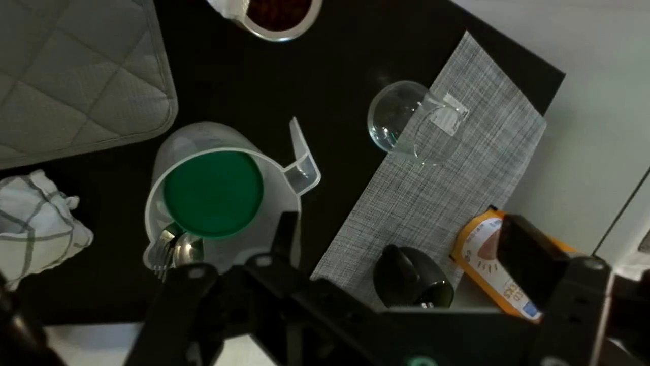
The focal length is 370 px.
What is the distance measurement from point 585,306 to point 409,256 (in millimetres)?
502

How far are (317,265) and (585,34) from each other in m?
0.590

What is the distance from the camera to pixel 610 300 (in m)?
0.102

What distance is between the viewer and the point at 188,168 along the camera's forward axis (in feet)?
1.052

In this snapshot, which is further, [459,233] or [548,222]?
[548,222]

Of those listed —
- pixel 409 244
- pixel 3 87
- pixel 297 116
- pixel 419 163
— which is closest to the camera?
pixel 3 87

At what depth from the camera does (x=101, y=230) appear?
40.1 centimetres

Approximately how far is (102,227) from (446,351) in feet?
1.362

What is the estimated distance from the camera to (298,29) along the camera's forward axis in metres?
0.342

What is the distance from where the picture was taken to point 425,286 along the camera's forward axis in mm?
532

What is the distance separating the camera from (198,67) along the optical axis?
0.372m

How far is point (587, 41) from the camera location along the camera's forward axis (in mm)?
637

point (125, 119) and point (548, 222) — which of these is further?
point (548, 222)

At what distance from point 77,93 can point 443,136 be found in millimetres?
460

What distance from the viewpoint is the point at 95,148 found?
350mm

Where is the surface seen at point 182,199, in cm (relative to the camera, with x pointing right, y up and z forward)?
(-12.5, -1.3, 32.0)

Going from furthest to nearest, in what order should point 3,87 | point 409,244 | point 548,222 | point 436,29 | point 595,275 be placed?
point 548,222 → point 409,244 → point 436,29 → point 3,87 → point 595,275

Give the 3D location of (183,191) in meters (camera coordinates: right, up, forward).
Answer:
(-0.124, -0.006, 0.320)

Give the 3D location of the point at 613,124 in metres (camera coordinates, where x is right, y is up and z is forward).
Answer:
(0.512, 0.108, 0.669)

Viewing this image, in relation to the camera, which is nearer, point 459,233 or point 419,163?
point 419,163

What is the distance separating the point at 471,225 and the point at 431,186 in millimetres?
146

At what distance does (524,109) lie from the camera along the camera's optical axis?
0.622m
